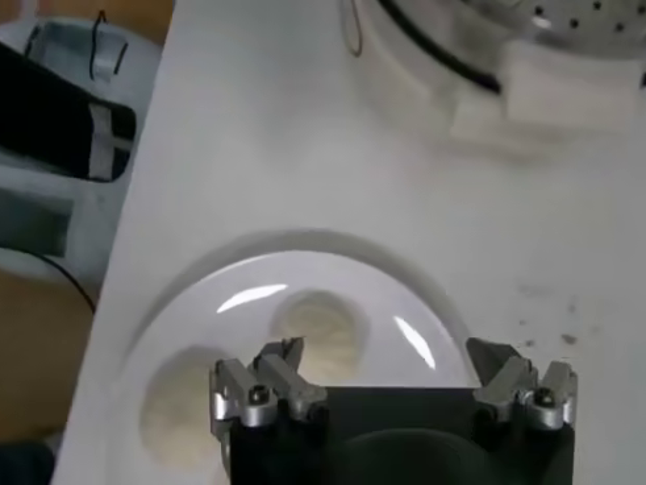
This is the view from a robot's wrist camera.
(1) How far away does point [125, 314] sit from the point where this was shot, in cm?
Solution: 41 cm
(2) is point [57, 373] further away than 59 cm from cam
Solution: yes
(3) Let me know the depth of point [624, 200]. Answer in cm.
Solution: 42 cm
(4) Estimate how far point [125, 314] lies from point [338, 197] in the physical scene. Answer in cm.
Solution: 22 cm
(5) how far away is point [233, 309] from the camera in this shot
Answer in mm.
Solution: 397 mm
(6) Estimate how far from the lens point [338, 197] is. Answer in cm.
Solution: 43 cm
